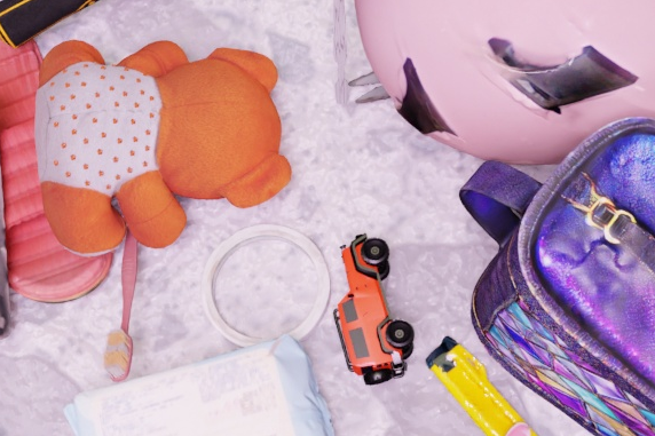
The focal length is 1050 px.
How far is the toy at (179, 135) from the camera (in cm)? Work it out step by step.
Endpoints: (38, 169), (292, 169)
True size ≈ 17.8 cm
Size in the image = 292 - 38 = 254 px
Depth = focal length * true size / size in the image = 1050 * 17.8 / 254 = 73.6 cm
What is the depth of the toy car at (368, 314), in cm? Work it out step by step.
Endpoints: (355, 236), (398, 377)
True size ≈ 10.0 cm
Size in the image = sqrt((398 - 355)^2 + (377 - 236)^2) = 147 px
Depth = focal length * true size / size in the image = 1050 * 10.0 / 147 = 71.4 cm
